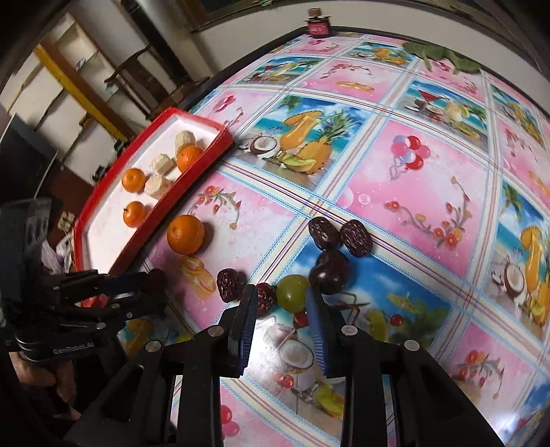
<question>What is the length of the date at [356, 238] at its widest or tallest, whichever is longer in meters?</question>
<answer>0.03</answer>
<question>Give the 3D distance separating the green grape at [291, 287] and the date at [356, 238]. Answer in meters.</question>
<answer>0.05</answer>
